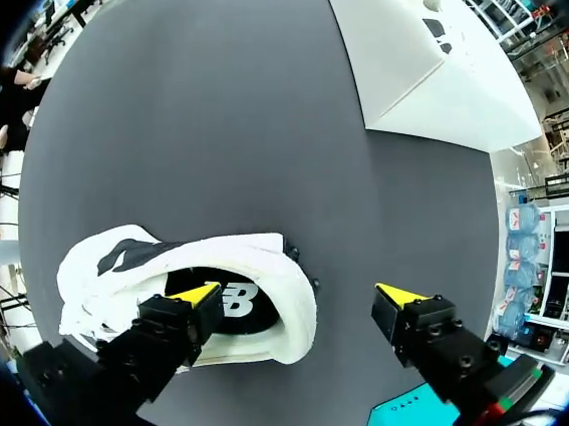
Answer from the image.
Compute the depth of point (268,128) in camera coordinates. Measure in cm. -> 21.0
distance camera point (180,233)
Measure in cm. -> 19.4
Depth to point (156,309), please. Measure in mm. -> 68
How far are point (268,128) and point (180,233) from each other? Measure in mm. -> 141
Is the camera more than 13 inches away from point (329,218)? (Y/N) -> N
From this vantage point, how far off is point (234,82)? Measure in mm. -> 209
